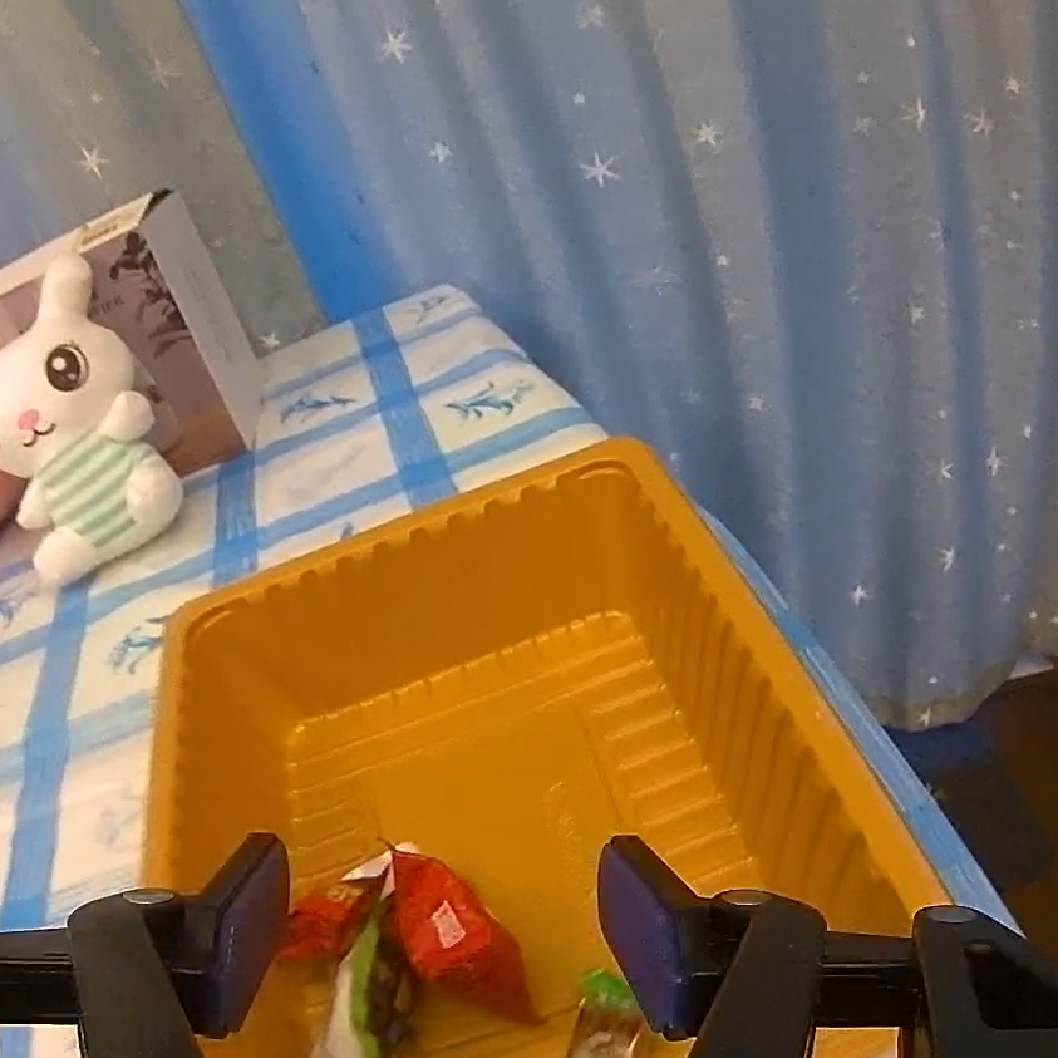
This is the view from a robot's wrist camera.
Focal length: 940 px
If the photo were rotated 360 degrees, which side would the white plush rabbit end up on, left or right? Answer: Left.
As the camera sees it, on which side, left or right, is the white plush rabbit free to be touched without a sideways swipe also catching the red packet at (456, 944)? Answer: Left.
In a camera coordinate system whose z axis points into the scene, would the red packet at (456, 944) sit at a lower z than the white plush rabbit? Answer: Yes.
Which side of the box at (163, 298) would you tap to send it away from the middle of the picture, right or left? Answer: Right.
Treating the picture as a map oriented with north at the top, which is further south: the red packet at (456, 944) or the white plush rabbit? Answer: The red packet.
